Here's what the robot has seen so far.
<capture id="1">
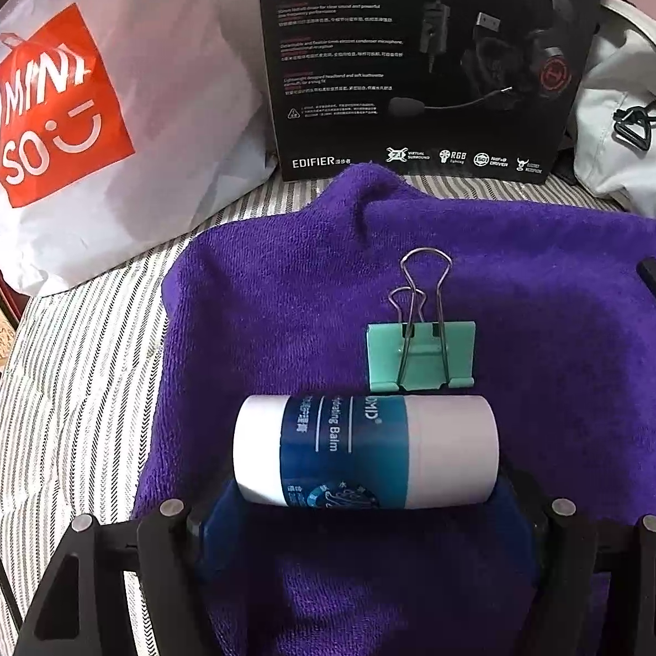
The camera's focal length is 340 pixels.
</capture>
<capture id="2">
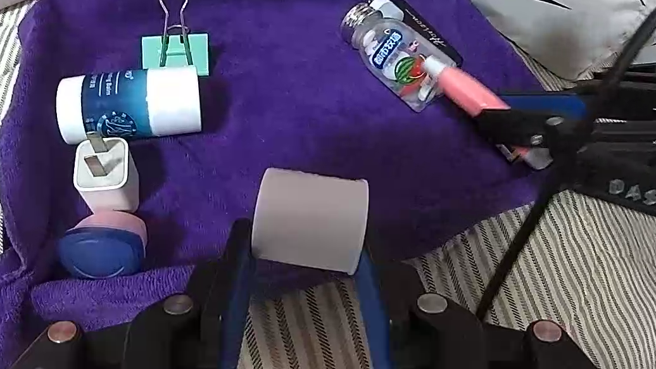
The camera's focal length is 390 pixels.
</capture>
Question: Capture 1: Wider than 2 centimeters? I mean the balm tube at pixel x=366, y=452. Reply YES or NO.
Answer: YES

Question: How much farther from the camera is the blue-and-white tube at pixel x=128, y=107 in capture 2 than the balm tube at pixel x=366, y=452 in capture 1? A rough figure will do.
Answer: 9 centimeters

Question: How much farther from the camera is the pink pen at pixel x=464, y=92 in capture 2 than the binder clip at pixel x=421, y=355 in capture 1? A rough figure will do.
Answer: 7 centimeters

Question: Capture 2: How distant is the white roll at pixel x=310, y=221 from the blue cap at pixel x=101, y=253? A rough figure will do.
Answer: approx. 9 centimeters

